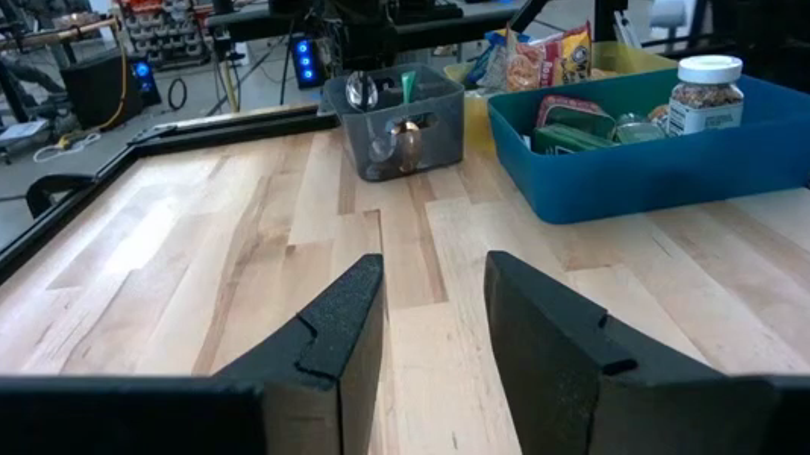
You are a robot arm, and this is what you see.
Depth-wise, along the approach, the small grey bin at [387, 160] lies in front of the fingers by 41.7 centimeters.
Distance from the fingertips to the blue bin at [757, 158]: 40.8 centimeters.
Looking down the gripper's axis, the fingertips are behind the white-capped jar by 30.4 centimeters.
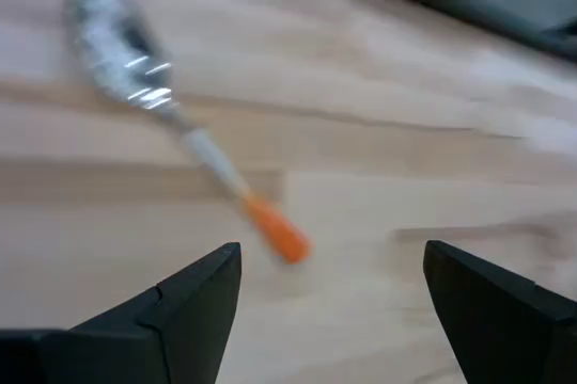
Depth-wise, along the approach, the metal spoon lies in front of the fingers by 13.0 centimeters.
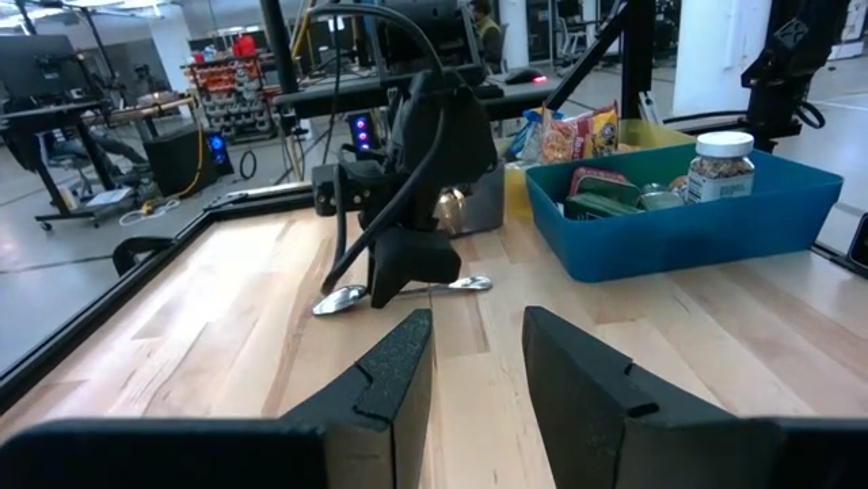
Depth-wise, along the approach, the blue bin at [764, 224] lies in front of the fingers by 28.4 centimeters.
